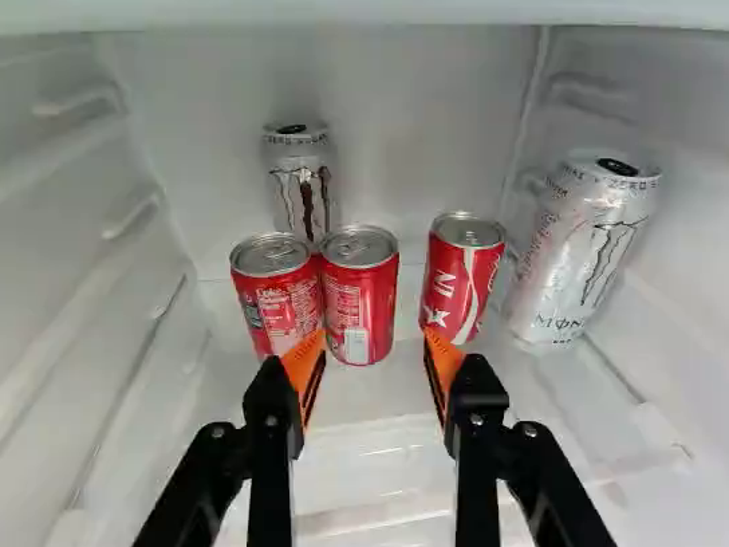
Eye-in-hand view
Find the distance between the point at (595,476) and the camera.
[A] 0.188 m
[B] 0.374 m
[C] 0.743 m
[A] 0.188 m
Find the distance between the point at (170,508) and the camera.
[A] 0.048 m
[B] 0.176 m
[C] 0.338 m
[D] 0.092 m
[D] 0.092 m
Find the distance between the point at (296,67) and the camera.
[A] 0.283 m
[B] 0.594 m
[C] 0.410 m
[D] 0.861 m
[A] 0.283 m
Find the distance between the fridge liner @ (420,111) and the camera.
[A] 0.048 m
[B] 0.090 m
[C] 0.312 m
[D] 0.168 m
[C] 0.312 m
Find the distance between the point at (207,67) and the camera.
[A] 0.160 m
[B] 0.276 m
[B] 0.276 m
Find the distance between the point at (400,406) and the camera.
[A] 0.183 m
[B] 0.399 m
[B] 0.399 m
